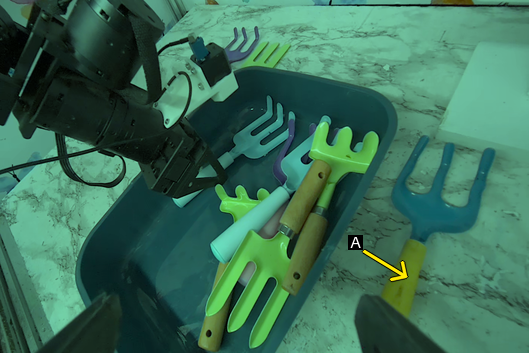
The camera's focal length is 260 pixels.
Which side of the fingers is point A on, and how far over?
Right by 15.2 cm.
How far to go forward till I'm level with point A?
10.0 cm.
